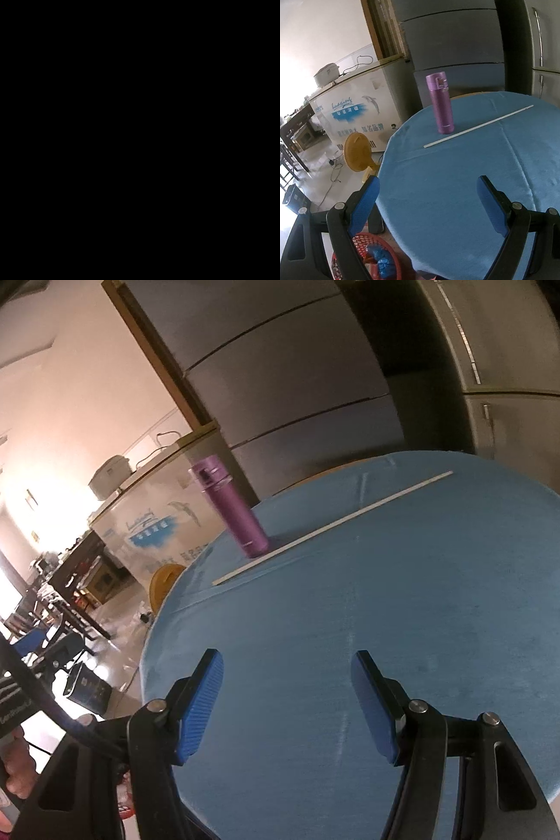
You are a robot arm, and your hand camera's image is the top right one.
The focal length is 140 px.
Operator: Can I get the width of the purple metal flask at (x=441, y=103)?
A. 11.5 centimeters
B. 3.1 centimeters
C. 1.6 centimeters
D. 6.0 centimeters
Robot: D. 6.0 centimeters
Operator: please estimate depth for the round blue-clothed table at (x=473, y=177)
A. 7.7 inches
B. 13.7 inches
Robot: B. 13.7 inches
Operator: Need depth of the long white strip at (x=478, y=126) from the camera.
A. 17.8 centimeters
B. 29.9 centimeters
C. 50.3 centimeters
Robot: C. 50.3 centimeters
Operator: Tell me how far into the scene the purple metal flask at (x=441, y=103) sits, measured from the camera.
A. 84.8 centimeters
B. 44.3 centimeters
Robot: B. 44.3 centimeters
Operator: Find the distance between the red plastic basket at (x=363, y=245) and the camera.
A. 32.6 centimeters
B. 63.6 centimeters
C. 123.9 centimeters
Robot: A. 32.6 centimeters
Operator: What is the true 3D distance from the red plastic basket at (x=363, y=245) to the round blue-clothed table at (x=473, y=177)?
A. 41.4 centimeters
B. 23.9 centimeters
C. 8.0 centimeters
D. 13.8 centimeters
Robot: A. 41.4 centimeters
